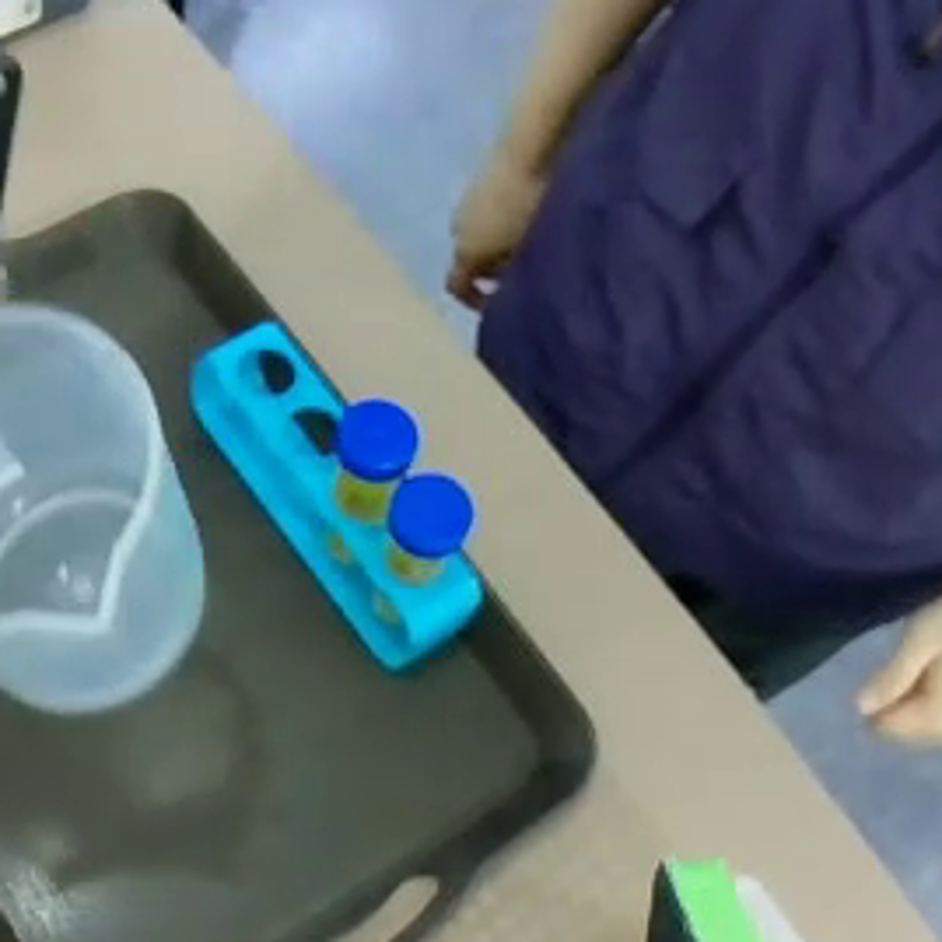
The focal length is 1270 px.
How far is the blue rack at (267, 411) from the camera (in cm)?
59.2
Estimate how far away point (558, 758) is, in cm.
58.0
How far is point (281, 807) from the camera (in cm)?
56.8
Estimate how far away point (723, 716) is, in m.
0.61
